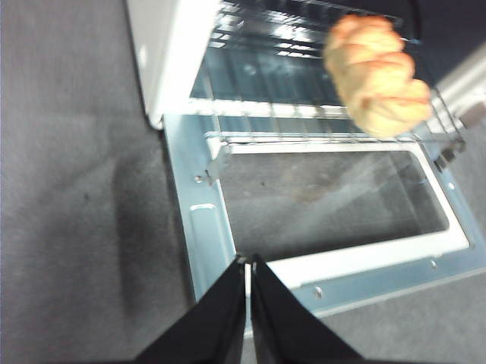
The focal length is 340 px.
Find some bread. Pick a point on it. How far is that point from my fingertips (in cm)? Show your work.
Where the fingertips would meet: at (248, 251), depth ~ 13.3 cm
Bread: at (372, 72), depth ~ 25.5 cm
Forward = object depth - fingertip depth = 25.5 - 13.3 = 12.2 cm
Right of the fingertips ~ 9.1 cm
Down from the fingertips ~ -10.8 cm
Straight-line distance = sqrt(forward**2 + right**2 + down**2) = sqrt(12.2**2 + 9.1**2 + (-10.8)**2) = 18.7 cm
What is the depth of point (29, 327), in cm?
20.2
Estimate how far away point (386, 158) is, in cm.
40.1
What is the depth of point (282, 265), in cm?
24.1
